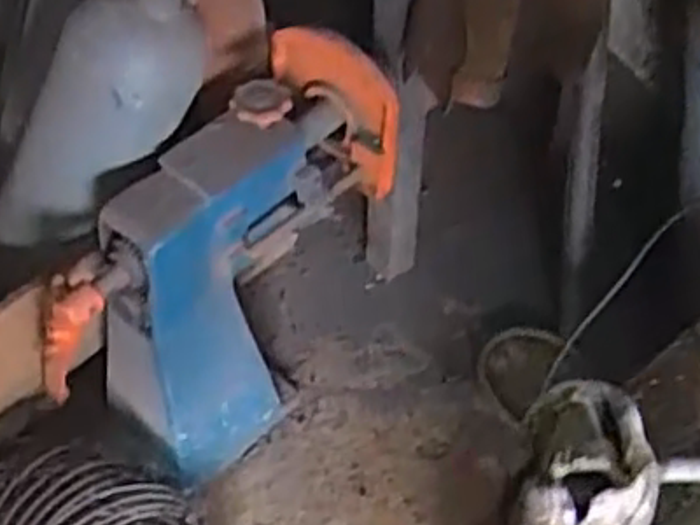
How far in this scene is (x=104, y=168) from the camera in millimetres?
1180

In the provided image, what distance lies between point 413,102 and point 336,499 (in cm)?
52.0

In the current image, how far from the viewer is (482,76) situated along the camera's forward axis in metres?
1.149

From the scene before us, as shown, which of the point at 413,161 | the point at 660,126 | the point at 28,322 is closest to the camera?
the point at 28,322

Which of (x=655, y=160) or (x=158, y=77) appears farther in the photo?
(x=655, y=160)

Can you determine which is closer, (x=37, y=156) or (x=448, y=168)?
(x=37, y=156)

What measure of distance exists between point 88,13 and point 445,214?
3.069 ft

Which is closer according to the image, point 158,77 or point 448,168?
point 158,77

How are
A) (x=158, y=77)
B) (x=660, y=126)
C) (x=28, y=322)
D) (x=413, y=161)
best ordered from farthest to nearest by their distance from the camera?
1. (x=660, y=126)
2. (x=413, y=161)
3. (x=28, y=322)
4. (x=158, y=77)

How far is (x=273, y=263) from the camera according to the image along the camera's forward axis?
1.625m

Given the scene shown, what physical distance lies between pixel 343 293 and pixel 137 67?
0.688m

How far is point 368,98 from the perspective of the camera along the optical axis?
4.230 feet

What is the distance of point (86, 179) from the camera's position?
1.191 m

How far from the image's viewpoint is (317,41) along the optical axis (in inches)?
51.36

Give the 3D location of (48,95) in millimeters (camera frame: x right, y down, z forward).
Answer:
(-331, -183, 1155)

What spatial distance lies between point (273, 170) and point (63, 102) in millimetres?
252

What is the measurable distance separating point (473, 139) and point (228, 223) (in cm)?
69.5

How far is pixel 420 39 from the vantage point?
50.00 inches

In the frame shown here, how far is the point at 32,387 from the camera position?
126.7 centimetres

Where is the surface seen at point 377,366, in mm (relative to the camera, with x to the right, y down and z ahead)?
(39, 149, 1525)

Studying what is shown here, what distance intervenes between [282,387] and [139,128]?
470 mm

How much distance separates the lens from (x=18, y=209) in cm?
125.6

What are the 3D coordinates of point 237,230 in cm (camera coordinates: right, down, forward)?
(-12.9, -3.7, 121.2)
